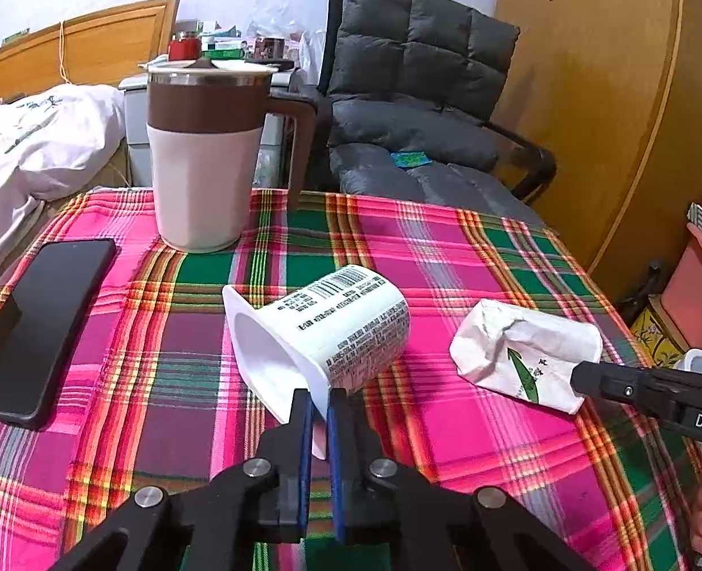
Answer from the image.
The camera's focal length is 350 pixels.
The depth of the plaid tablecloth near x=110, y=421 is 0.13 m.
The scene depth at pixel x=487, y=135 is 0.76 m.
For the white plastic yogurt cup near x=326, y=329 versus the black phone near x=35, y=325, the deeper object is the black phone.
From the lens, the wrapper near x=525, y=353 is about 0.19 m away.
